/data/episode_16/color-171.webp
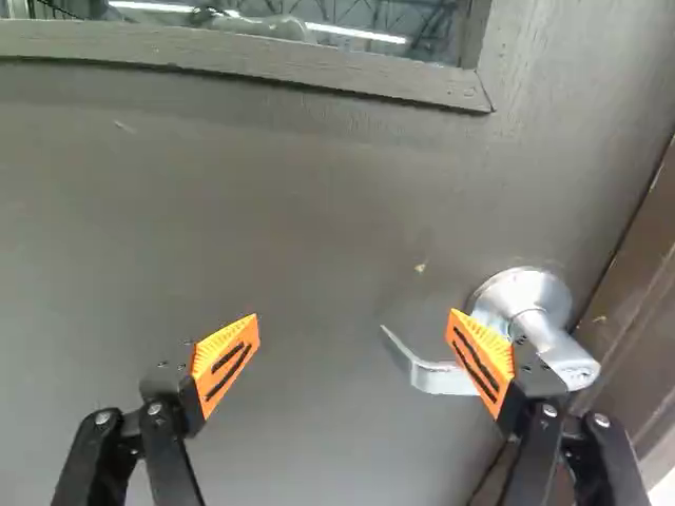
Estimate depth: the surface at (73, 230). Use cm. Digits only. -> 19.0
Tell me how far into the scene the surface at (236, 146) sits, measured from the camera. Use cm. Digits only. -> 16.5
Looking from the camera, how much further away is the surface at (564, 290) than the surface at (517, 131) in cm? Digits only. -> 3.8
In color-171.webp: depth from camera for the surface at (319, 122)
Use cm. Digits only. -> 16.1
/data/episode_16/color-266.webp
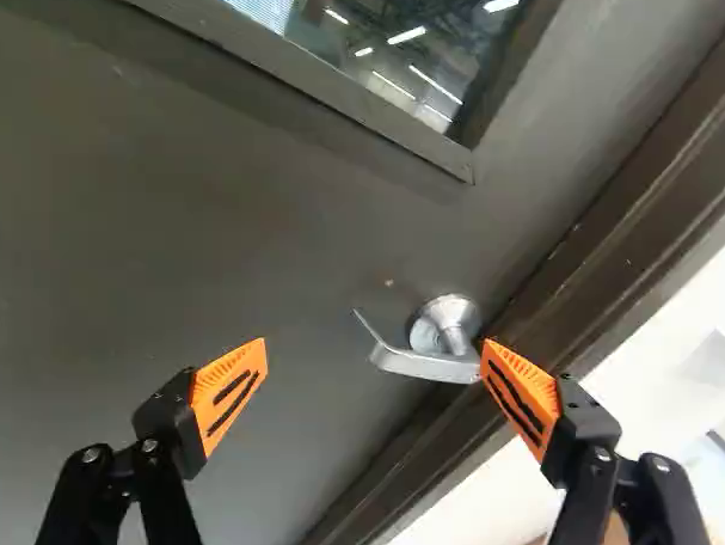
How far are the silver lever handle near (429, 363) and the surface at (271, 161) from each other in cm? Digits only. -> 20.2
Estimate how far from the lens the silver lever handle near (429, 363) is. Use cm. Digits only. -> 24.6
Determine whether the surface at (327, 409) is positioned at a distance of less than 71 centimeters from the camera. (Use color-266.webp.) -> yes
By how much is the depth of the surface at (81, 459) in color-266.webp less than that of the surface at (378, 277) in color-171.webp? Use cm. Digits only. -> 10.5
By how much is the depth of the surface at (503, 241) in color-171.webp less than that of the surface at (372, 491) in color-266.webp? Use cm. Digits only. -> 24.8
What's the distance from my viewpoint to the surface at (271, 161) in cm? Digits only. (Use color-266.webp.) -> 19.7
